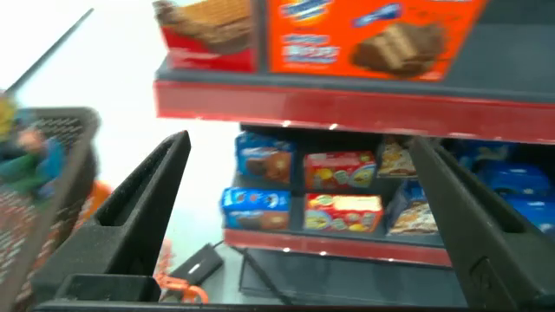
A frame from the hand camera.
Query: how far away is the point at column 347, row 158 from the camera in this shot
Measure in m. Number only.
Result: 0.572
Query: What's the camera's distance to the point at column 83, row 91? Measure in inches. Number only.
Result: 59.1
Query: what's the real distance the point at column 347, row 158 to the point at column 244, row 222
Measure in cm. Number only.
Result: 24.0
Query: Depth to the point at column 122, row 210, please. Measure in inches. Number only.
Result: 3.4
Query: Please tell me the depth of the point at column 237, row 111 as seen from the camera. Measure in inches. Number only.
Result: 12.0
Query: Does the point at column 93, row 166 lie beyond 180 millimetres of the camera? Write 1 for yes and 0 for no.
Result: 1
